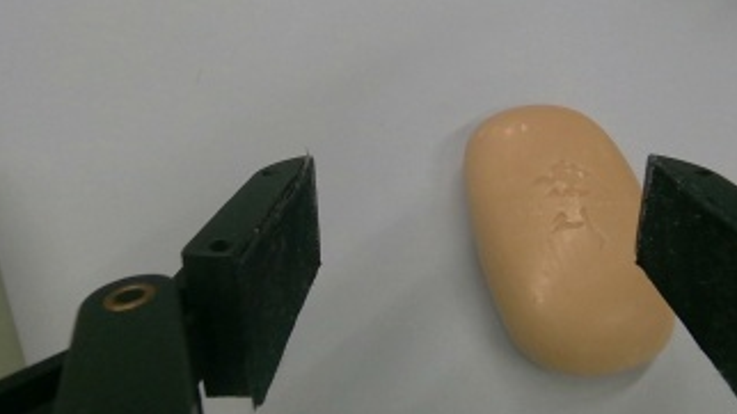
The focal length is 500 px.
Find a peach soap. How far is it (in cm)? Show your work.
Position in the image: (564, 234)
Edge pixels: (528, 106), (598, 374)
Apparent size = √((598 − 528)² + (374 − 106)²) = 277 px
Actual size ≈ 8.8 cm
Distance = focal length × actual size ÷ apparent size = 500 × 8.8 ÷ 277 = 15.9 cm
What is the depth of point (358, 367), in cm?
14.7
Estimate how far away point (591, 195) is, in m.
0.152
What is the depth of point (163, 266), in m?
0.162
